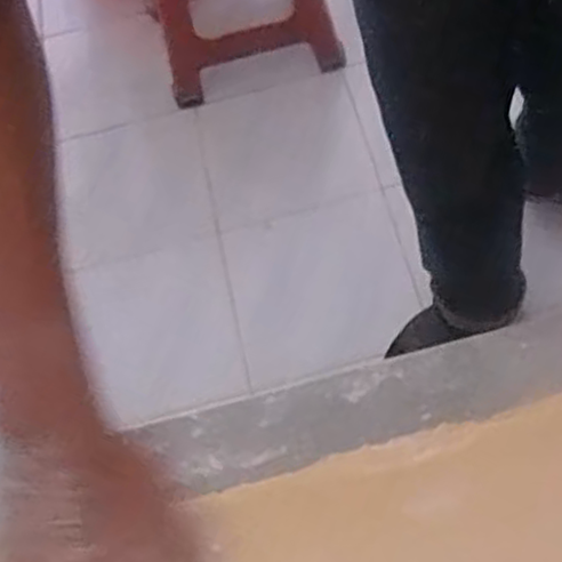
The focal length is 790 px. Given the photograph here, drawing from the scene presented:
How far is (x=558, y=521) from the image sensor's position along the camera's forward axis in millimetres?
405

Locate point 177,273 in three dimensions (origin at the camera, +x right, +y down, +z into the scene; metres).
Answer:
(-0.181, -0.016, 1.425)

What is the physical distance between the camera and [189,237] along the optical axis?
1453 millimetres

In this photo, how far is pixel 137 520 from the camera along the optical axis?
412 mm

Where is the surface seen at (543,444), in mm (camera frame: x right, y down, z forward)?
(137, 85, 418)

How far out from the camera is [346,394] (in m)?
0.449

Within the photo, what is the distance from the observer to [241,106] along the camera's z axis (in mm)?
1576

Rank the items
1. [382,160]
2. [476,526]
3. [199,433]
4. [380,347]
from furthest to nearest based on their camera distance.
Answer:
[382,160] > [380,347] > [199,433] > [476,526]

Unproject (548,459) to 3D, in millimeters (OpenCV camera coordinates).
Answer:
(138, 91, 415)

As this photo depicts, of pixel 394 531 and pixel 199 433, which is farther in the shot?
pixel 199 433

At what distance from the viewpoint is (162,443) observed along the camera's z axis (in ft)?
1.478

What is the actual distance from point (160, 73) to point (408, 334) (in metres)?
0.799

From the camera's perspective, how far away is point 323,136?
4.974 feet

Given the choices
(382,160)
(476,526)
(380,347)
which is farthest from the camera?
(382,160)

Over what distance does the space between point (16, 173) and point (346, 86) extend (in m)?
1.208

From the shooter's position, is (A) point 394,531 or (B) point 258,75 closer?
(A) point 394,531

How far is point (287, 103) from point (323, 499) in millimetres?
1235

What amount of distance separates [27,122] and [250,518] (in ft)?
0.773

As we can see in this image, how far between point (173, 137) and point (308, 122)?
0.271 m

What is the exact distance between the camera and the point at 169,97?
66.09 inches

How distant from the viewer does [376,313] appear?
1319 millimetres

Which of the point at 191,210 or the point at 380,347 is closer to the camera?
the point at 380,347

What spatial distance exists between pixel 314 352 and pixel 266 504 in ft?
2.925
